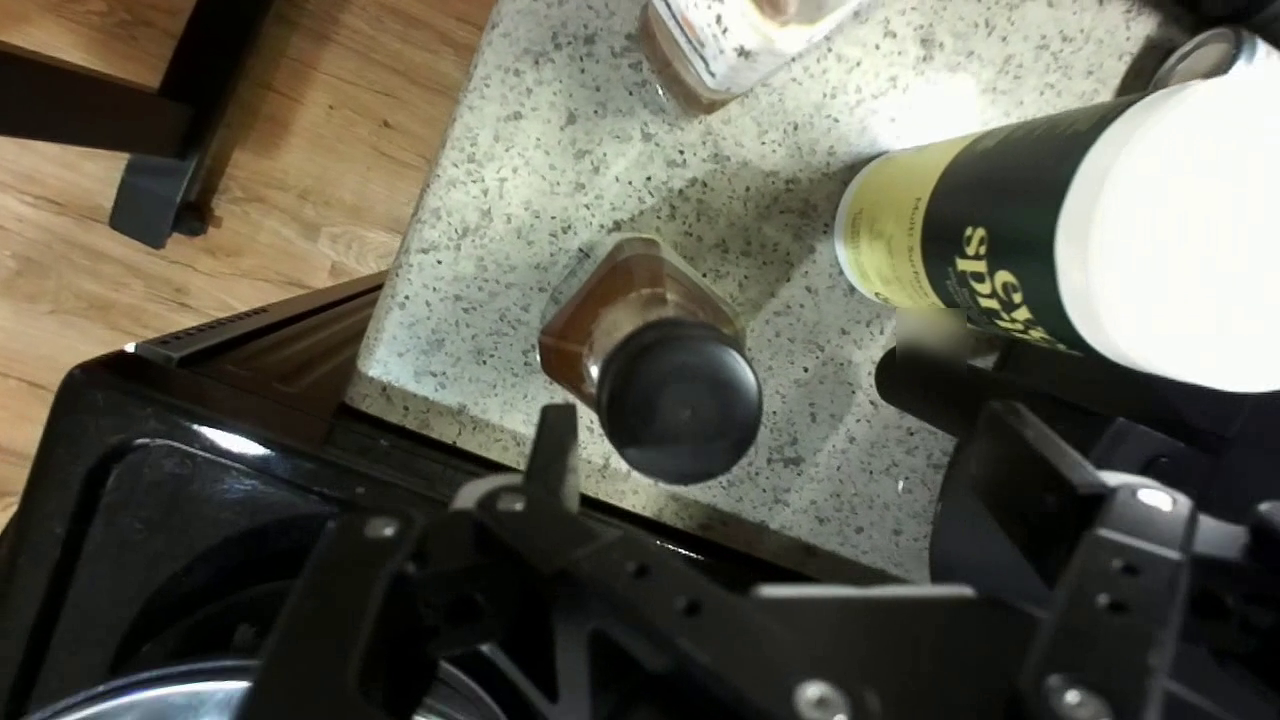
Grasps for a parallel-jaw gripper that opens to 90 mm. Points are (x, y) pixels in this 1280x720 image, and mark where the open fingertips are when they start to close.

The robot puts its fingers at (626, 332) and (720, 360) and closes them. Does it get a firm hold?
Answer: No

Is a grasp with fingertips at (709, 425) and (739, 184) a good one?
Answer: No

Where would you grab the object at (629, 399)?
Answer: [[573, 443], [762, 317]]

